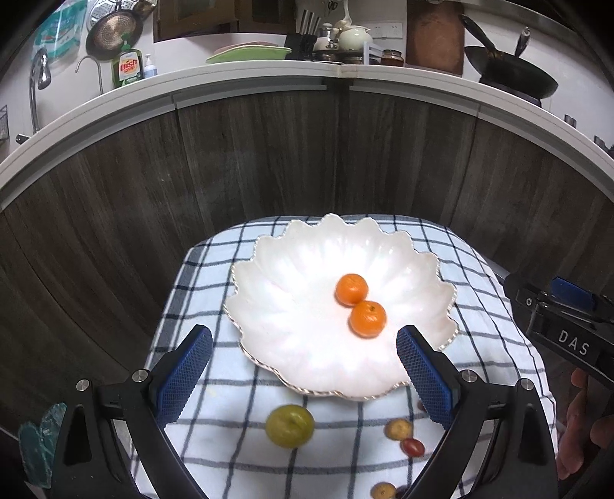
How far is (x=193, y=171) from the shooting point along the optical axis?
1.342ft

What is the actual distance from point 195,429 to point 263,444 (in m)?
0.079

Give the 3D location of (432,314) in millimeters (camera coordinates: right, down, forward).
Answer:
(165, 68, 267)

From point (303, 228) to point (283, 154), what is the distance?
0.279 m

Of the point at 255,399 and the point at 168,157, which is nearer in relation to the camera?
the point at 255,399

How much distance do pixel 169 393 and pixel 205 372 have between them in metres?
0.219

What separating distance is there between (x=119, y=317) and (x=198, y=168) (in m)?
0.387

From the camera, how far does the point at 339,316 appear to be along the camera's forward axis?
1.012 feet

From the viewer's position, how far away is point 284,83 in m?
0.427

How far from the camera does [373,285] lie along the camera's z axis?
0.350 m

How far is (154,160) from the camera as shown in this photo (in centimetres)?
34.0

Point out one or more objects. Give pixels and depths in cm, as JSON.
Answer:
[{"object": "checked cloth", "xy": [214, 434], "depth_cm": 19.3}, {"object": "scalloped white dish", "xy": [291, 299], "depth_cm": 33.1}, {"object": "green fruit", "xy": [289, 426], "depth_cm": 17.6}]

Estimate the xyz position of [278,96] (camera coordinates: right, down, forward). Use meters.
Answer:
(-0.059, -0.376, 0.438)

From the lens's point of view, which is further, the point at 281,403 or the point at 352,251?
the point at 352,251

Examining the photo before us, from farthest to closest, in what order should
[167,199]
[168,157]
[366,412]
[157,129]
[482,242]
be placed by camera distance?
[482,242] > [167,199] > [168,157] > [157,129] > [366,412]

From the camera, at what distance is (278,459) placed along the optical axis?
17.7cm

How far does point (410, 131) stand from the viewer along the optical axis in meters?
0.458

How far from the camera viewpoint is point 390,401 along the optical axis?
0.730 feet
